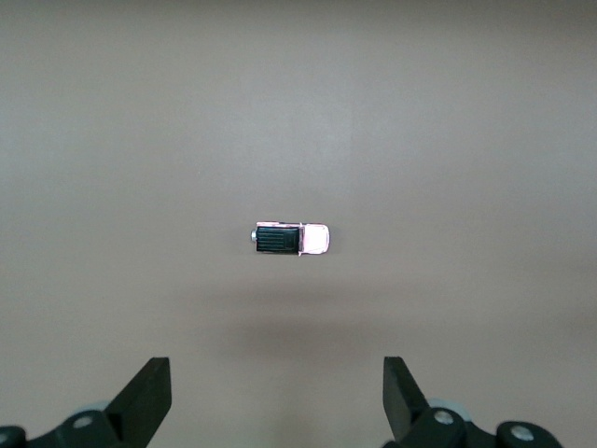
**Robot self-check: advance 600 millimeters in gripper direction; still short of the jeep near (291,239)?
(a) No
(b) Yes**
a

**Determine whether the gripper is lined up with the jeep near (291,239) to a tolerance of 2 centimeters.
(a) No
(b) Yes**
b

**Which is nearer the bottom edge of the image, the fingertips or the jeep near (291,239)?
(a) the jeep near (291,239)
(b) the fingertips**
b

